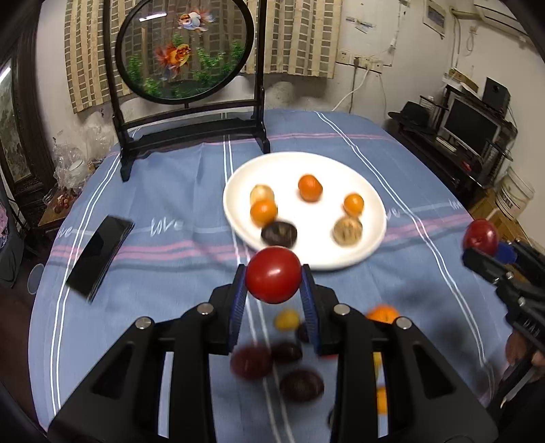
camera range to the dark stand near [258, 109] (inches):
17.7
the bright red tomato near [273, 275] width estimate (inches):
1.2
the bright red tomato near [273, 275] depth estimate (inches):
4.1
real distance the dark stand near [258, 109] to the black phone near [98, 254] (inches):
17.6
